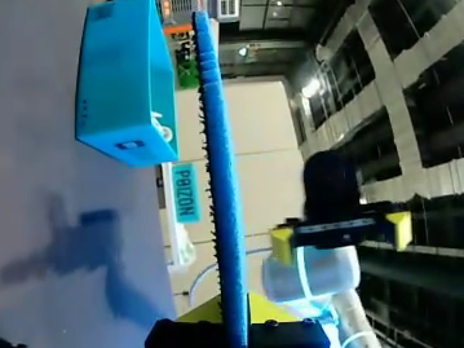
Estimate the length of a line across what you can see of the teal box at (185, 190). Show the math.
Real size ~ 40.9 cm
Edge pixels: (182, 165), (190, 223)
Size in the image = sqrt((190 - 182)**2 + (223 - 165)**2) = 59 px
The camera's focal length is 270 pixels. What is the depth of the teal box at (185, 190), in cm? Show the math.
Distance = focal length * real size / size in the image = 270 * 40.9 / 59 = 187.2 cm
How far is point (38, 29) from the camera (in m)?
0.254
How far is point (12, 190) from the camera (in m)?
0.224
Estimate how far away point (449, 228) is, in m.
3.922
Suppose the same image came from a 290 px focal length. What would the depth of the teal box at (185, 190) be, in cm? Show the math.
Distance = focal length * real size / size in the image = 290 * 40.9 / 59 = 201.0 cm
